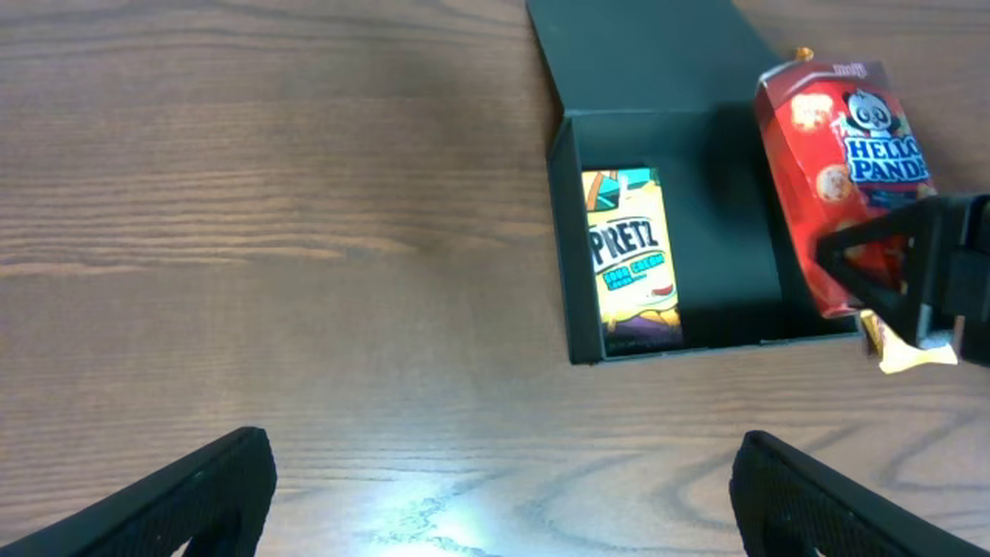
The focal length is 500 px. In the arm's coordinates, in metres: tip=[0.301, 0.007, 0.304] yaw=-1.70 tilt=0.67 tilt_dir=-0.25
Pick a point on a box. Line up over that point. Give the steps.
Box: at (658, 64)
Spot straight below the gripper: (458, 402)
Offset right in the image ≈ 0.156 m
Offset up in the image ≈ 0.273 m
Image right, in the arm's axes = (cos(yaw), sin(yaw)) = (cos(-1.70), sin(-1.70)) = (-0.129, -0.992)
Image up, in the arm's axes = (-sin(yaw), cos(yaw)) = (0.992, -0.129)
Move = offset right × image right + offset up × image up = 0.156 × (-0.129, -0.992) + 0.273 × (0.992, -0.129) = (0.251, -0.190) m
New position = tip + move = (0.301, 0.007) + (0.251, -0.190) = (0.552, -0.183) m
Length of the move = √(0.251² + (-0.190)²) = 0.315 m
Already lined up (within 0.02 m)? 0.315 ≥ 0.02, so no
